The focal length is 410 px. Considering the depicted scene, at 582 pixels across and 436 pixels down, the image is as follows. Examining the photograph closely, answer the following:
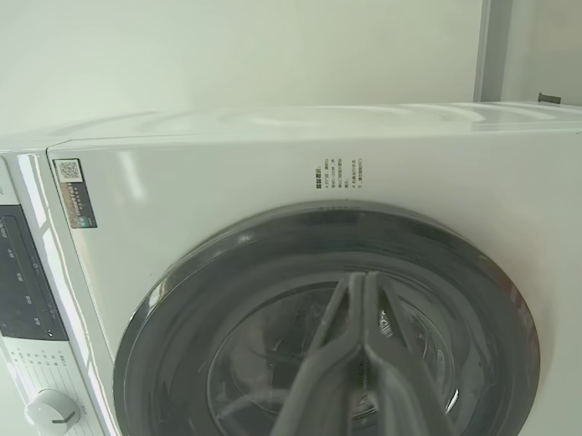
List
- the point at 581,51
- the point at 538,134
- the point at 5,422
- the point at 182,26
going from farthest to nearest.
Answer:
1. the point at 5,422
2. the point at 182,26
3. the point at 581,51
4. the point at 538,134

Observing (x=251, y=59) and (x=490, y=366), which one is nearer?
(x=490, y=366)

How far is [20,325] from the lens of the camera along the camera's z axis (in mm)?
540

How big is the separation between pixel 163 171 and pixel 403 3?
0.731 metres

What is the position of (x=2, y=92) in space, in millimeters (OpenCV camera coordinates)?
(-600, -260, 1042)

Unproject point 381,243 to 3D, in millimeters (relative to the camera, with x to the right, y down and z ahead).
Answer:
(91, 25, 407)

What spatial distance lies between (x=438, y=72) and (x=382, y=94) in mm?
139

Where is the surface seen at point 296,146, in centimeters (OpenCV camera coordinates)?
(0.7, -6.7, 41.1)

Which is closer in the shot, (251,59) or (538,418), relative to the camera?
(538,418)

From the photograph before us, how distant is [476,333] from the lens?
16.95 inches

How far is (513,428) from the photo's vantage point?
452mm

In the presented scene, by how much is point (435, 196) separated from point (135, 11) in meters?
0.817

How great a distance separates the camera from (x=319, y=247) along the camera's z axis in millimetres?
416

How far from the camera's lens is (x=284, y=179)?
419mm

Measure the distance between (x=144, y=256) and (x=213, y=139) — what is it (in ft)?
0.451

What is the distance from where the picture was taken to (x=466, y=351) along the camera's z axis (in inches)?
17.53

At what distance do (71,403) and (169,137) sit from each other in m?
0.372

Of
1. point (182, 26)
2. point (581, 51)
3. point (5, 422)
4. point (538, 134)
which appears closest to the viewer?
point (538, 134)

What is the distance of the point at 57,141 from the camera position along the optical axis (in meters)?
0.474

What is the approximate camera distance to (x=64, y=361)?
21.31 inches

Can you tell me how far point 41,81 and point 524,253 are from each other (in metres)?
1.037

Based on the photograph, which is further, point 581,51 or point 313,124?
point 581,51

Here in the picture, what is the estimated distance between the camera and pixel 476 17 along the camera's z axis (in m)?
0.901
